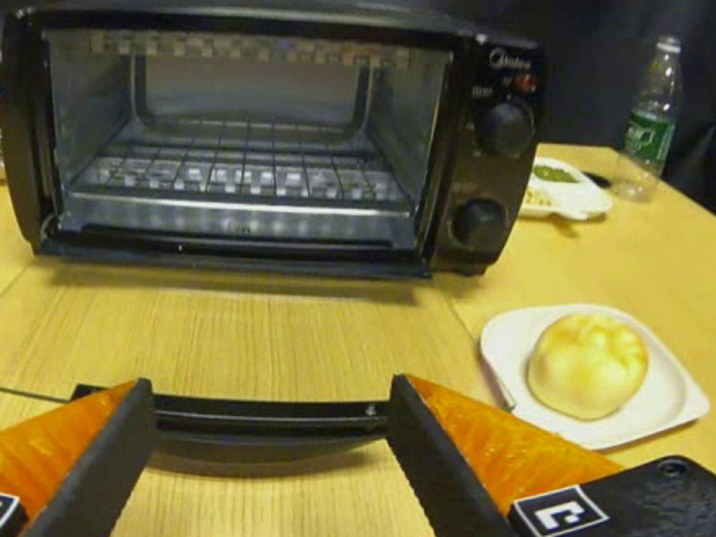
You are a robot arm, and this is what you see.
farther from camera: the lowered oven door located at (212, 348) or pixel (53, 532)?
The lowered oven door located at (212, 348)
farther from camera: pixel (698, 139) or pixel (416, 252)?
Pixel (698, 139)
farther from camera: pixel (596, 48) or pixel (39, 292)?
Pixel (596, 48)
farther from camera: pixel (459, 26) or pixel (251, 470)?
Pixel (459, 26)
Please determine how far apart pixel (596, 48) and pixel (698, 139) are. (in cm)
30.1 centimeters
how far is the lowered oven door located at (212, 348) from pixel (53, 532) in real life
(in cm)
19.8 centimeters
